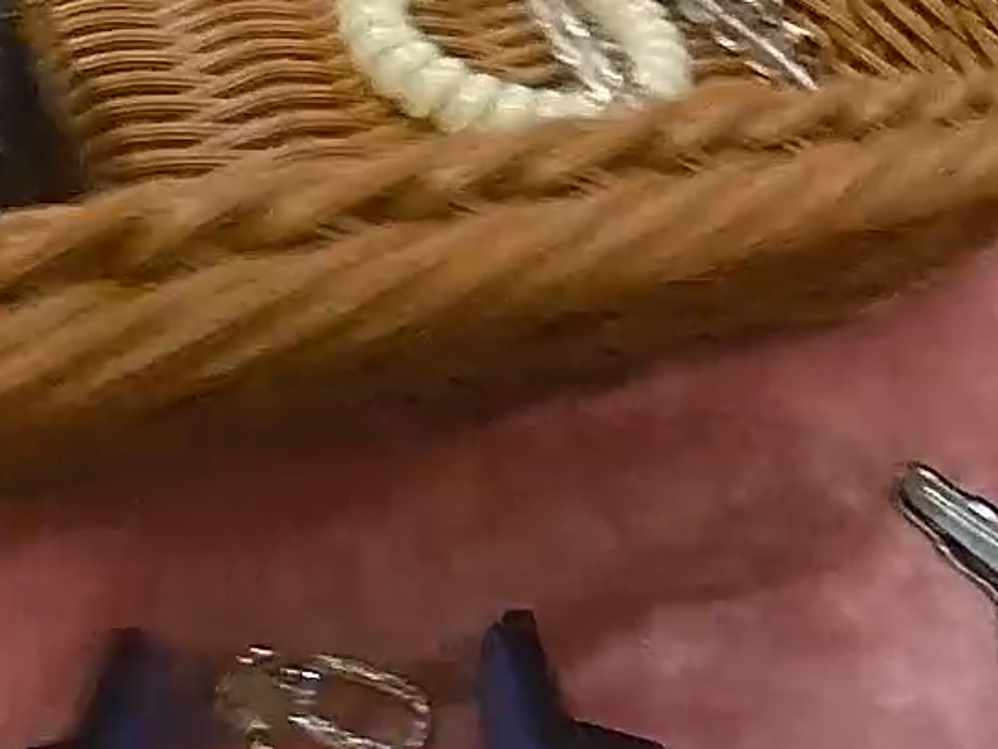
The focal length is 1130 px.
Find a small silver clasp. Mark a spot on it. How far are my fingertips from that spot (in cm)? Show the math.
Where the fingertips would meet: at (329, 671), depth ~ 13.1 cm
Small silver clasp: at (332, 704), depth ~ 12.1 cm
Ahead = object depth - fingertip depth = 12.1 - 13.1 = -1.0 cm
Right of the fingertips ~ 0.0 cm
Down from the fingertips ~ 0.1 cm
Distance = sqrt(ahead**2 + right**2 + down**2) = sqrt((-1.0)**2 + 0.0**2 + 0.1**2) = 1.0 cm
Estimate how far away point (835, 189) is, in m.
0.092
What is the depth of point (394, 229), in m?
0.085
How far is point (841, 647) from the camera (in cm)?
12.8
